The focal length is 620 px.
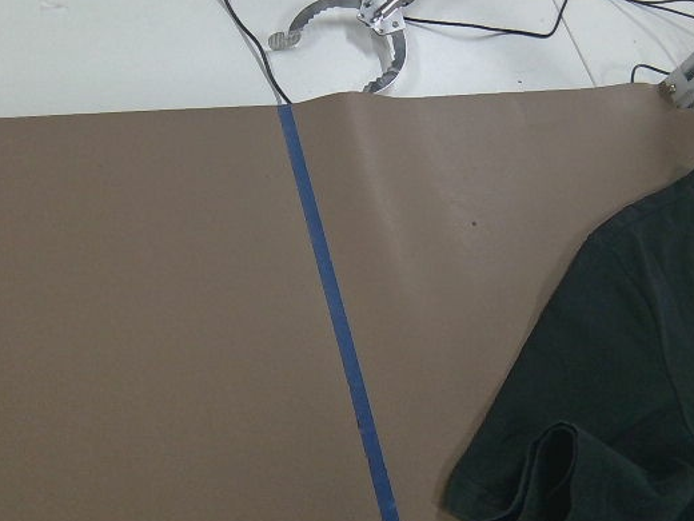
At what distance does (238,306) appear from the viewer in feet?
1.276

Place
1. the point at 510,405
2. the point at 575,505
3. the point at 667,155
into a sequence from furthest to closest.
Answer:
the point at 667,155, the point at 510,405, the point at 575,505

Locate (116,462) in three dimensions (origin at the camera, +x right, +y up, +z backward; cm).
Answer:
(-12.2, -10.7, -33.8)

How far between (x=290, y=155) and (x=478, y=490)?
0.254 meters

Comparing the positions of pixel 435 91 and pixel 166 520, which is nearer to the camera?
pixel 166 520

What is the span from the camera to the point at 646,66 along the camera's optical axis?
74.5cm

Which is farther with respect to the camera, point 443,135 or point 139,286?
point 443,135

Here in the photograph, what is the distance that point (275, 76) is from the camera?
0.599 metres

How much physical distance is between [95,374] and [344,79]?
38.4 cm

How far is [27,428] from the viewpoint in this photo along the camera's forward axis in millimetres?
336

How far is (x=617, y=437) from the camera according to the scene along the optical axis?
41.0 cm

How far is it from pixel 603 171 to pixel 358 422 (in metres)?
0.303

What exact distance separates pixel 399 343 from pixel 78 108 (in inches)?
13.58

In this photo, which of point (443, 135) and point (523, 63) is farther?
point (523, 63)

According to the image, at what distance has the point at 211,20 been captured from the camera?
60.9 centimetres

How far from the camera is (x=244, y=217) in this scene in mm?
414

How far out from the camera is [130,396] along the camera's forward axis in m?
0.353

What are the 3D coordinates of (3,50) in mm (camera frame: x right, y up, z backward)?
(-294, 180, -540)

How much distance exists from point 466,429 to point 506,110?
26.7 cm

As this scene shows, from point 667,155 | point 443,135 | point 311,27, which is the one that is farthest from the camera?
point 311,27

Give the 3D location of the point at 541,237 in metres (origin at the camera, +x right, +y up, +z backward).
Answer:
(0.149, 0.018, -0.468)

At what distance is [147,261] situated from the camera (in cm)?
38.7

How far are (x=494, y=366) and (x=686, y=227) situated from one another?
22.6 cm
